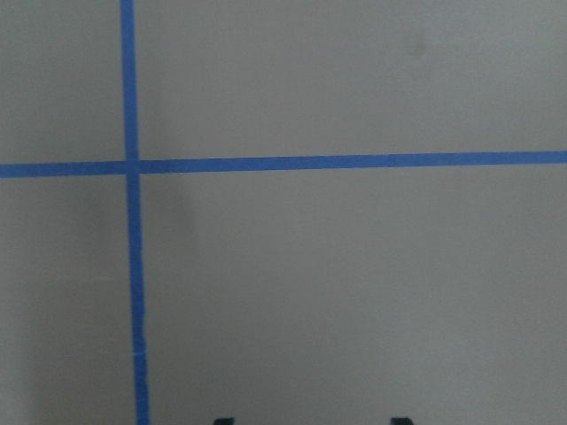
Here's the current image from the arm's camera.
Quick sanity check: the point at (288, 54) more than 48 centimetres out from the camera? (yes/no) no
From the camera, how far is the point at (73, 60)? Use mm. about 304 millimetres
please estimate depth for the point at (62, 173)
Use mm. about 303 millimetres
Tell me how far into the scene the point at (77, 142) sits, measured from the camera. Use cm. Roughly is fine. about 30 centimetres
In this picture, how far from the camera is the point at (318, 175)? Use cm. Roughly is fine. about 31 centimetres
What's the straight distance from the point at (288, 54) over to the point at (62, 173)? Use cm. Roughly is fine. about 19 centimetres
